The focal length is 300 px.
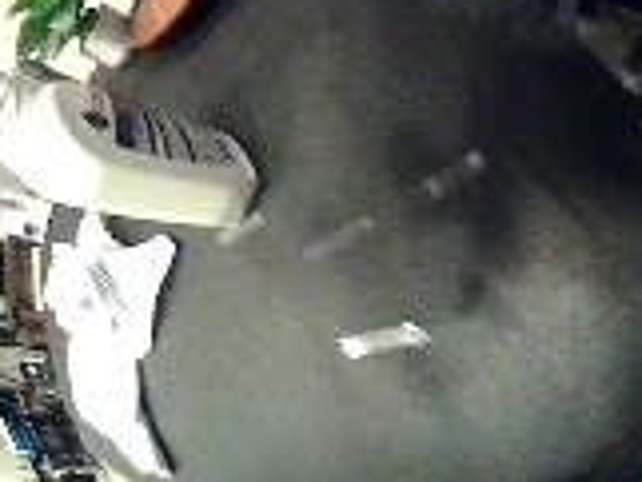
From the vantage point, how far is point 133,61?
1.287 feet

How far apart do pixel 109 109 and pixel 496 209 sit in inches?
8.50

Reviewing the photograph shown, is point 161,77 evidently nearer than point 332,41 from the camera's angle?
No

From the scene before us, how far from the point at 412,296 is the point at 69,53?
86.0 cm

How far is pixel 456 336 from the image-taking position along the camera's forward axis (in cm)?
15.7

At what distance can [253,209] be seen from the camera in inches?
8.96

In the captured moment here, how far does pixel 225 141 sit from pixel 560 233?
22.0 cm

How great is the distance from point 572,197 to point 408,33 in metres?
0.138

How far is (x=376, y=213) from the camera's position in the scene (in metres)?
0.176

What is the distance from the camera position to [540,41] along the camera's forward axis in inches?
4.44

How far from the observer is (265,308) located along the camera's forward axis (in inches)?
8.83

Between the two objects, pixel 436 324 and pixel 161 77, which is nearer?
pixel 436 324

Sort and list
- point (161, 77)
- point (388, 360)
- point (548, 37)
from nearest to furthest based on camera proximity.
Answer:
point (548, 37) → point (388, 360) → point (161, 77)

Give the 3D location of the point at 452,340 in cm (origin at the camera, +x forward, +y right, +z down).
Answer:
(15.8, 6.6, 5.7)

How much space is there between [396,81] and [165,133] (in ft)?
0.487

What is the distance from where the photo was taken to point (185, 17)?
28.6 centimetres

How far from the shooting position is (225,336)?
248mm

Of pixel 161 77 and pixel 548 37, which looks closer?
pixel 548 37

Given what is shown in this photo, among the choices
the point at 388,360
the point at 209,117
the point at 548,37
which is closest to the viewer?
the point at 548,37

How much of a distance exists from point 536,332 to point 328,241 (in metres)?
0.125

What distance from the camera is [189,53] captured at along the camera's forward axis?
29.1cm

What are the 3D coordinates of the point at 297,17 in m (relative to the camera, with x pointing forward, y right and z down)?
(0.202, -0.024, -0.182)

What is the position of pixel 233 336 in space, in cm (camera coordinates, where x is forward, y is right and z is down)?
(24.3, -6.6, 7.7)
